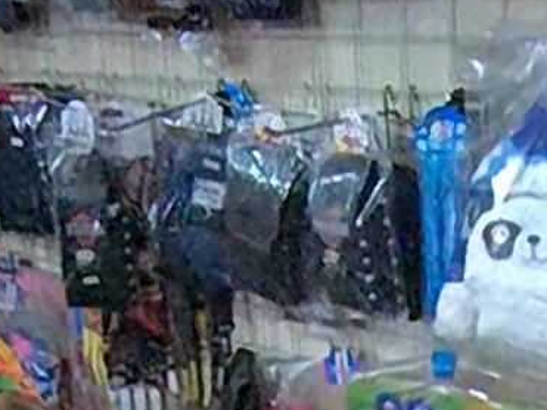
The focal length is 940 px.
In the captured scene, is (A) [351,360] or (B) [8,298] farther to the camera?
(B) [8,298]

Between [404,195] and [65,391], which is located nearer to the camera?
[404,195]

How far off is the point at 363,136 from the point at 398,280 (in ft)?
0.502

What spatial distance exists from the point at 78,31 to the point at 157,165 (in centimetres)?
21.9

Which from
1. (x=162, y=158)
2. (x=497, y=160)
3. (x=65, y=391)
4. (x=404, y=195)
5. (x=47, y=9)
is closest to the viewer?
(x=497, y=160)

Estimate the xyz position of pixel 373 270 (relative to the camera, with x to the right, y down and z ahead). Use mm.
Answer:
(99, 65, 928)

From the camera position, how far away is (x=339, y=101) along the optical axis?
3.404 ft

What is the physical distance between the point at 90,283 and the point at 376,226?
47.2 cm

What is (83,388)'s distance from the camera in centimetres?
148.4

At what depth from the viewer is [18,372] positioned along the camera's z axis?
1453 millimetres

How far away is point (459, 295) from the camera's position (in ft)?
2.656

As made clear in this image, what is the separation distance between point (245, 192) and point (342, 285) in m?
0.152

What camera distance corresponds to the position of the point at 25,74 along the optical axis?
116.7cm

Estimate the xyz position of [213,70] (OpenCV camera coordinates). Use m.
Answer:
(-0.075, -0.168, 1.183)

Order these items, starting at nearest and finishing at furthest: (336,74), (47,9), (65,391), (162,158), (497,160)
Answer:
(497,160) < (336,74) < (162,158) < (47,9) < (65,391)

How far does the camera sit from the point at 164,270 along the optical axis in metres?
1.214

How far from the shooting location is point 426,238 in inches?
34.83

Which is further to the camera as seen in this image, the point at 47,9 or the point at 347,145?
the point at 47,9

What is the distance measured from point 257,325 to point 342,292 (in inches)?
7.59

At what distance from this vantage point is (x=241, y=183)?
3.430ft

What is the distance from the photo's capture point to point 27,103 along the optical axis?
4.200 ft

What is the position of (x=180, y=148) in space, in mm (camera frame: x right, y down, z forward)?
(-111, -68, 1146)

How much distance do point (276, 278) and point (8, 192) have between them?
1.633 ft
